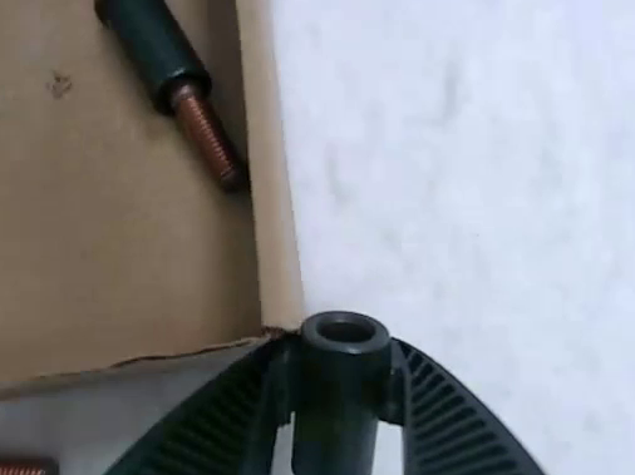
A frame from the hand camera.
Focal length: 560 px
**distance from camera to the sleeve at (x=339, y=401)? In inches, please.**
It's 4.5 in away.

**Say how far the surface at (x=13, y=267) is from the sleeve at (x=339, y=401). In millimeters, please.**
113 mm or so.

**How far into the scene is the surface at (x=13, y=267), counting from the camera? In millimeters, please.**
Approximately 173 mm.

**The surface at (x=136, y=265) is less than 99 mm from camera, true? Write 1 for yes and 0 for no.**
0

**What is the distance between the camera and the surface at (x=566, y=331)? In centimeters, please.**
It's roughly 15.0 cm from the lens.

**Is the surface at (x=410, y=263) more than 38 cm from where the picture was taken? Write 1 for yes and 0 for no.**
0

